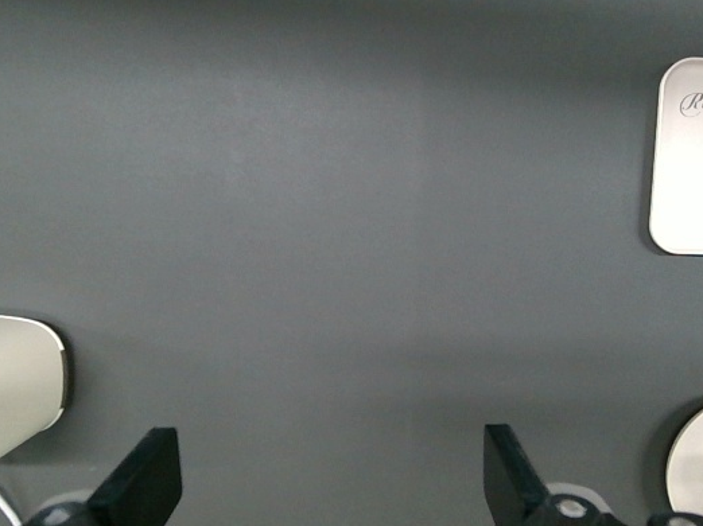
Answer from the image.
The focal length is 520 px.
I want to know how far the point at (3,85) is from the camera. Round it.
~59cm.
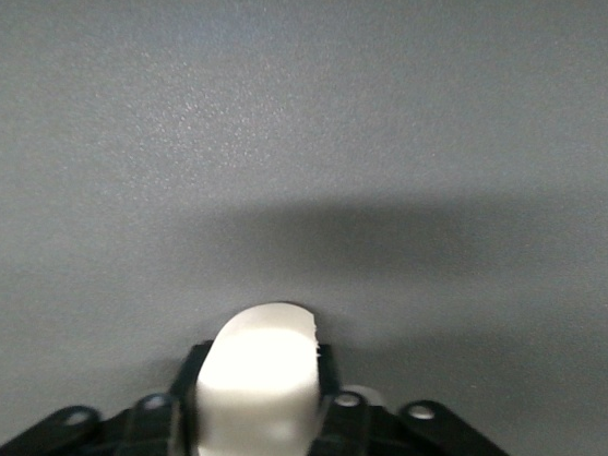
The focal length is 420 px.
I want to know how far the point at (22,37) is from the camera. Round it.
~15cm.
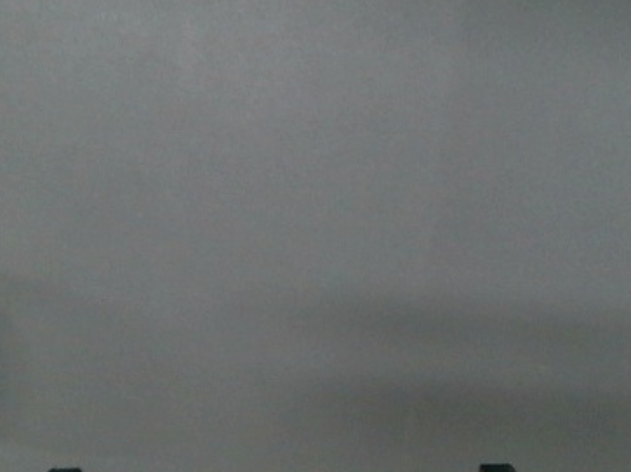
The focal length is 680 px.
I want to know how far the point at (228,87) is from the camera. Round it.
~55cm.
